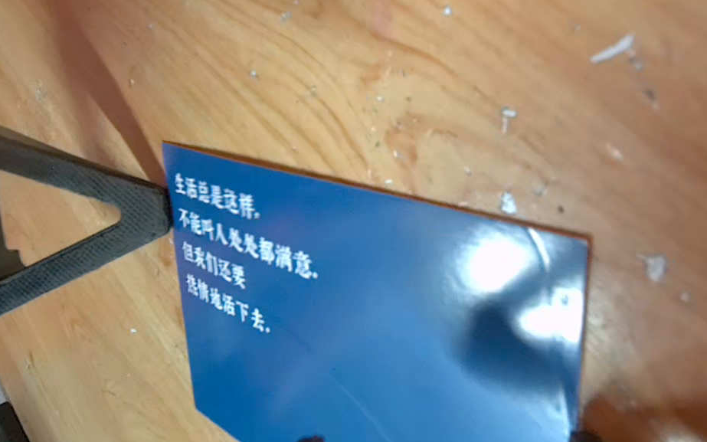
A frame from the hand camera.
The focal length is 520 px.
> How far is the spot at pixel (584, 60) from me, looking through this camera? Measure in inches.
About 3.1in.
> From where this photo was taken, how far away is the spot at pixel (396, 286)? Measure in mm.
About 120mm.
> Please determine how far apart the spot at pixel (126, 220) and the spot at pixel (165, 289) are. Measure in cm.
About 3.3cm.
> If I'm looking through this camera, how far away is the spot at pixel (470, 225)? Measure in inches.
About 3.9in.
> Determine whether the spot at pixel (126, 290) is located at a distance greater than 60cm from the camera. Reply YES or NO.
NO.
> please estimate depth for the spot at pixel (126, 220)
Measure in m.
About 0.189m.
